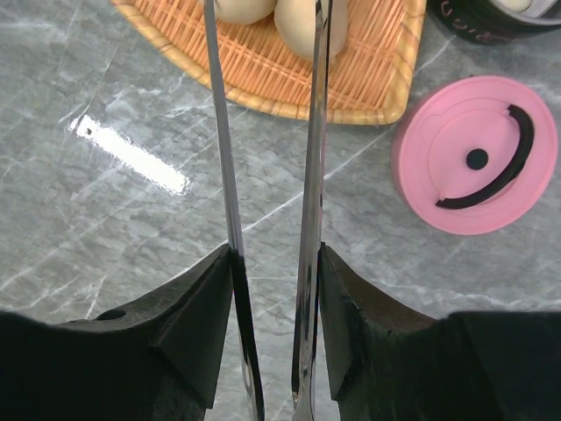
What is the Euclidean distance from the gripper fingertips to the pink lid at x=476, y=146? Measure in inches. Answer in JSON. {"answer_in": 7.8}
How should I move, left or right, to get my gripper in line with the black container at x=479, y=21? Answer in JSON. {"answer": "right"}
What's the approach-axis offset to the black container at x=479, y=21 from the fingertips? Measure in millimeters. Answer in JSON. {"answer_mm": 147}
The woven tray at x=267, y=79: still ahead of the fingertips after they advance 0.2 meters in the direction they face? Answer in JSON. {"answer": false}
